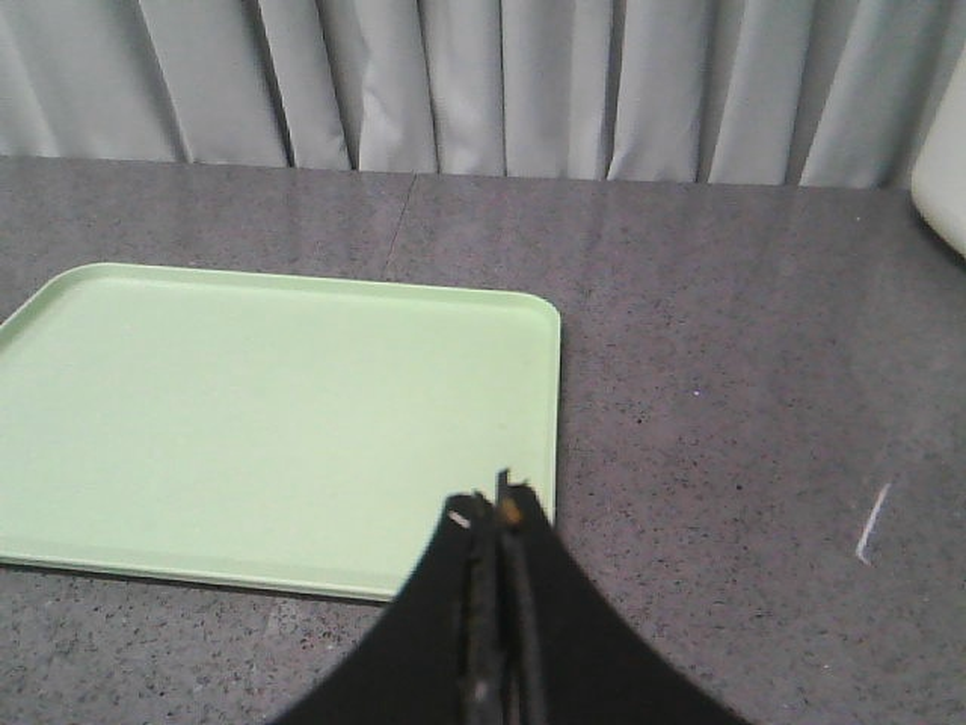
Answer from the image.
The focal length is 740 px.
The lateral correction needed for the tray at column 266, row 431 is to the left.
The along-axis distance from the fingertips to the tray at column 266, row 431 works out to 11.6 in.
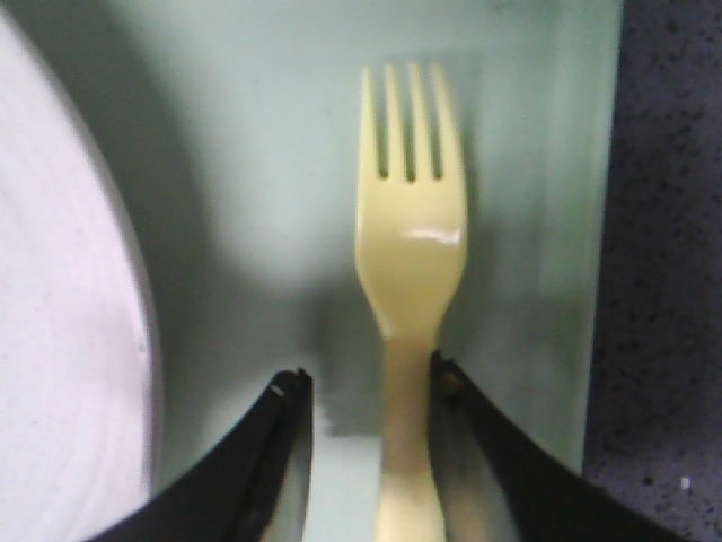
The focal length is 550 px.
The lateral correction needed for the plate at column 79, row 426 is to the left.
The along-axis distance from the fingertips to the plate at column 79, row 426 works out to 0.8 in.
